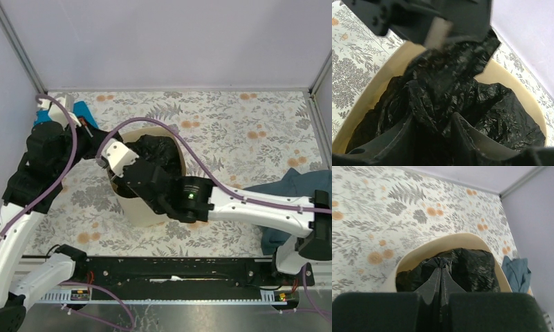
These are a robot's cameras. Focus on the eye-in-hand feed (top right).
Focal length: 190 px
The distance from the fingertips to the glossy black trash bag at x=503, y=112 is eight centimetres.
